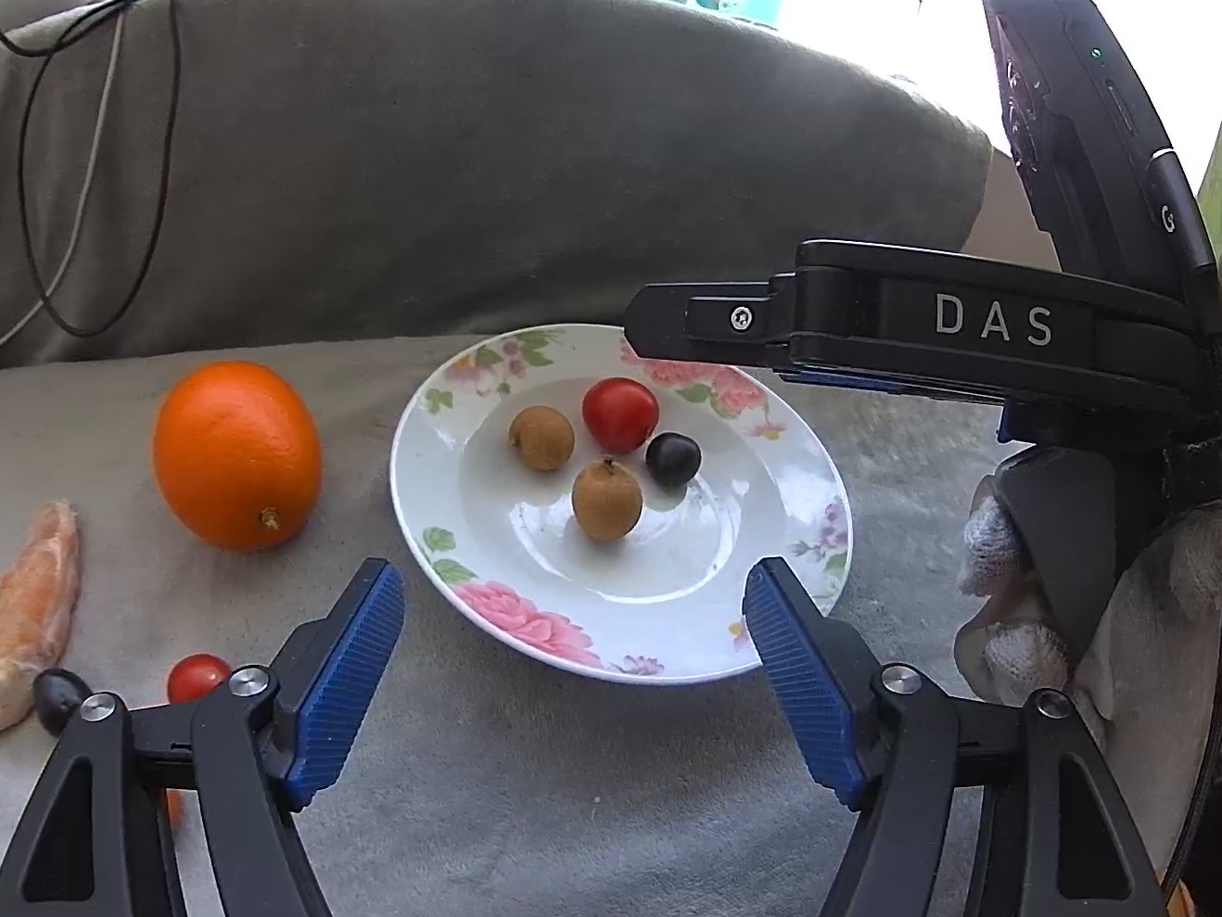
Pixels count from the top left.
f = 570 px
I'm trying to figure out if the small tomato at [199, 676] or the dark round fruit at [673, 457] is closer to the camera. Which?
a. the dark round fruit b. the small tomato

b

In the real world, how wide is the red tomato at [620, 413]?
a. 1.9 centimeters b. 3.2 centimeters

b

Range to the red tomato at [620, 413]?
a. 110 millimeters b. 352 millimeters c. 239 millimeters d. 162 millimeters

c

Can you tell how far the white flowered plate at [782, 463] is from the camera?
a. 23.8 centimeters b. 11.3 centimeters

a

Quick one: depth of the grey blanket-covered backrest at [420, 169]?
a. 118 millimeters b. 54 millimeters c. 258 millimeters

c

